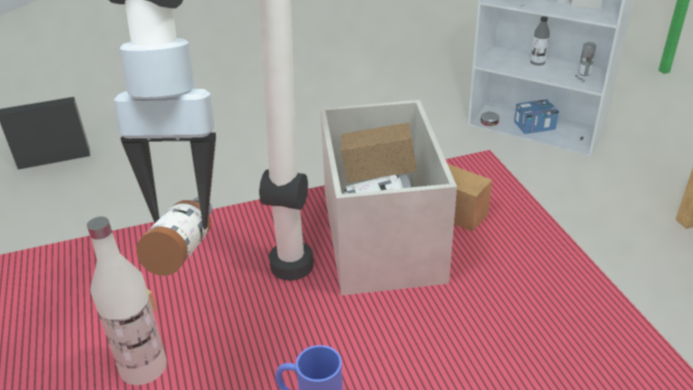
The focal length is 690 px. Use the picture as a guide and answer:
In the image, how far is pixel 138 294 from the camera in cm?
101.4

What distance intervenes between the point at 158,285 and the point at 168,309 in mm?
69

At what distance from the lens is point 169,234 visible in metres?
0.769

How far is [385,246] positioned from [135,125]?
1.774 ft

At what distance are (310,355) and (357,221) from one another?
0.247 m

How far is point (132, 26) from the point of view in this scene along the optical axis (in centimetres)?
74.2

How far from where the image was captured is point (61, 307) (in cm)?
124.9

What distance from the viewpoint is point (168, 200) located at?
2.785m

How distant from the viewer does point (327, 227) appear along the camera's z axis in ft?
4.624

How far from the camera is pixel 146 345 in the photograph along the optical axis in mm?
1065

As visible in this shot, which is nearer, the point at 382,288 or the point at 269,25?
the point at 269,25

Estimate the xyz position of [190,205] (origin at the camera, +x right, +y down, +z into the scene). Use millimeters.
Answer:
(-190, 13, 843)

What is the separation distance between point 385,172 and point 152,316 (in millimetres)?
469

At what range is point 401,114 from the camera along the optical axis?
1.380 m

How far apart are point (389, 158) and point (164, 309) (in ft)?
1.587

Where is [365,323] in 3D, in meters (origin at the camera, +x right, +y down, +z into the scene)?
(0.033, 0.222, 1.195)

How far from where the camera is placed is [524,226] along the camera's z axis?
139.2 cm

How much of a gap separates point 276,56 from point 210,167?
32.4 cm

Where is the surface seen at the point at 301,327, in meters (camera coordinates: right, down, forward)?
(-0.077, 0.229, 1.191)

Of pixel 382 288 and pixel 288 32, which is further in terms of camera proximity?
pixel 382 288
